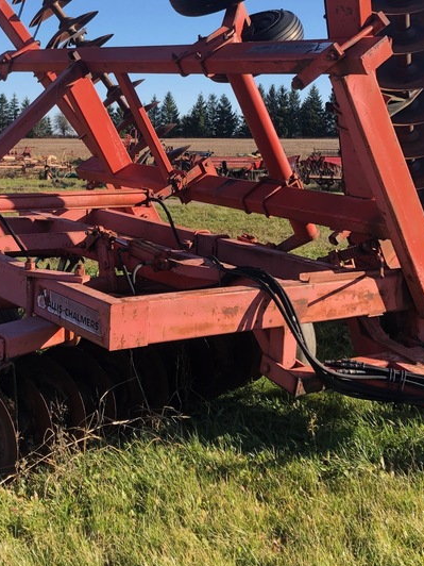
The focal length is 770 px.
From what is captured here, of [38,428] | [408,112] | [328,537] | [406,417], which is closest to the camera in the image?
[328,537]

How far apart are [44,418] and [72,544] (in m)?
0.93

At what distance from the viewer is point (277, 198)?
540cm

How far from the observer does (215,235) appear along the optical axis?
221 inches

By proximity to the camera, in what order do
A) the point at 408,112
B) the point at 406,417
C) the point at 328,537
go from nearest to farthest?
the point at 328,537
the point at 406,417
the point at 408,112

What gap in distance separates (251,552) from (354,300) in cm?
154

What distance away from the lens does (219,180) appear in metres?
6.01

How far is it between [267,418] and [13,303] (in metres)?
1.69

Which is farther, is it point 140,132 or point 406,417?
point 140,132

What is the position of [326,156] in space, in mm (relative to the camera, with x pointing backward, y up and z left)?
(-28520, 4654, -4185)

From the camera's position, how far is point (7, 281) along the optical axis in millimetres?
4086

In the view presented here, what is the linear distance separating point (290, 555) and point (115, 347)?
3.46ft

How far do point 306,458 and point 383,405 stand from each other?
0.98 m

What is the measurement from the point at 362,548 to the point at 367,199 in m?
2.13

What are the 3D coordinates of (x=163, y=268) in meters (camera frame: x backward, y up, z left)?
(-4.42, 0.09, 0.28)

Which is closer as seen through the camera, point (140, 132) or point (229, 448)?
point (229, 448)

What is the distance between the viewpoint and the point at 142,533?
3.23 metres

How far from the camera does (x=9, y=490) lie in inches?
140

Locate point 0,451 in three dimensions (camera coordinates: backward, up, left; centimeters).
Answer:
(-371, -81, 102)

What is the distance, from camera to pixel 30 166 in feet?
110

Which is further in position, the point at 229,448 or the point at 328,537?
the point at 229,448

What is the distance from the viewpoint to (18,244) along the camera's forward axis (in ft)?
18.4

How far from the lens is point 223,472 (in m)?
3.92
